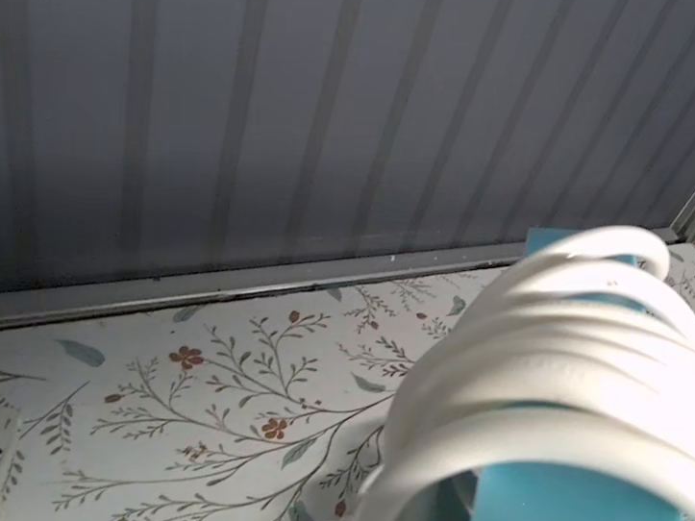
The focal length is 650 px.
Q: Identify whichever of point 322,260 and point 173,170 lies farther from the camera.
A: Point 322,260
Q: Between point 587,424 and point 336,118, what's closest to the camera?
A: Point 587,424
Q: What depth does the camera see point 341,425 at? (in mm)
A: About 479 millimetres
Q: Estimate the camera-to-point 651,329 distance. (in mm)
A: About 102 millimetres
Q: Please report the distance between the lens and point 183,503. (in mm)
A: About 426 millimetres
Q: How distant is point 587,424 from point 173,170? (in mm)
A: About 444 millimetres
